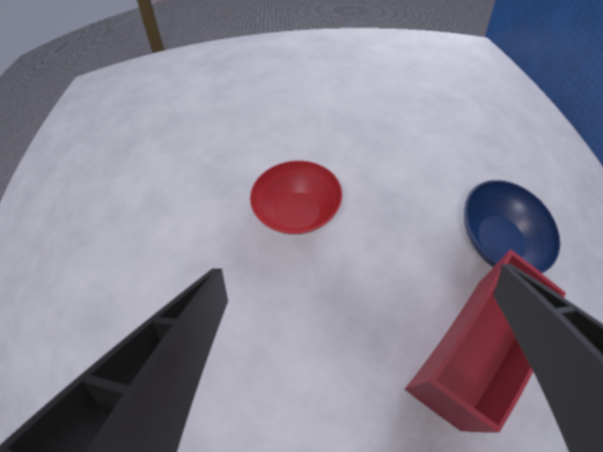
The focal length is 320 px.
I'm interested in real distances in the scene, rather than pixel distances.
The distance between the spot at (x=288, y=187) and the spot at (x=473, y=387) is 27.6 centimeters.
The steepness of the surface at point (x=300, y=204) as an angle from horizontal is 0°.
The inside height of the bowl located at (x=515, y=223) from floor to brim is 3.1 centimeters.
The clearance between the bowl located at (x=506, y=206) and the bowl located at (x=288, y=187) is 12.5 centimeters.
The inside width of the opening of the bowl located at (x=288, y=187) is 8.9 centimeters.
